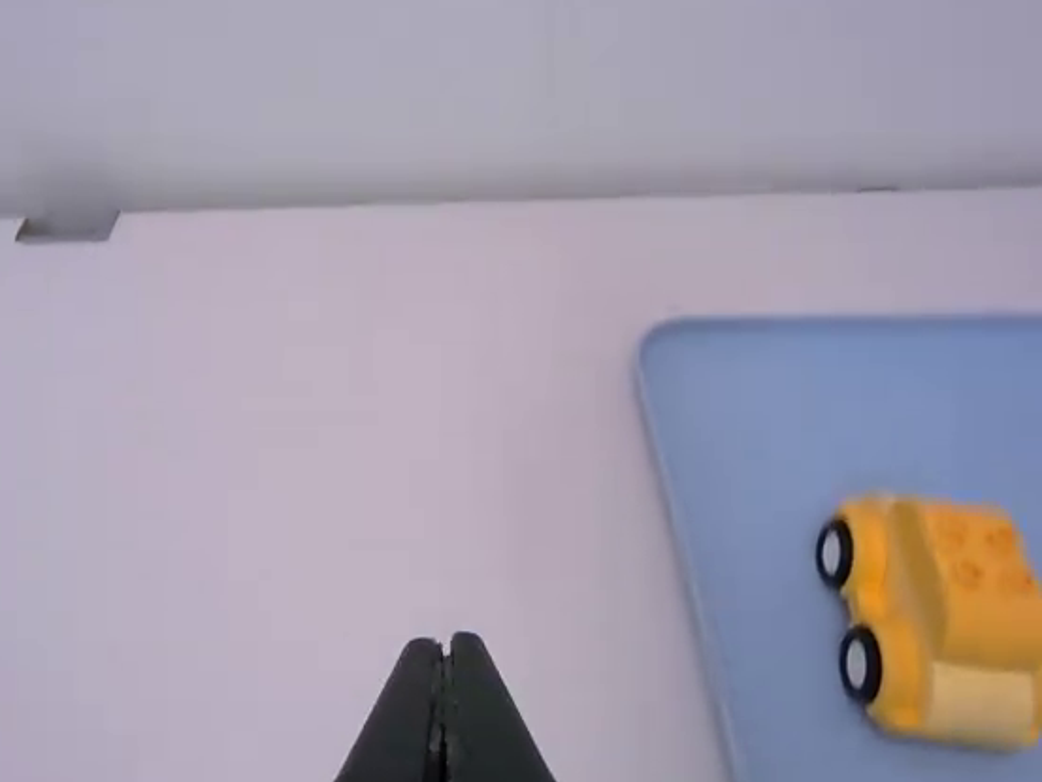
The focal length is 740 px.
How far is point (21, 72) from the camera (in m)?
0.46
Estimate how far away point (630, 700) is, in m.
0.29
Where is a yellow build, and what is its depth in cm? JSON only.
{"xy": [935, 583], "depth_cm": 26.3}
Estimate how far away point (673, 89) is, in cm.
48.5
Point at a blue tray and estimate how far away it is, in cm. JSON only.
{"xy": [781, 419], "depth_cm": 37.8}
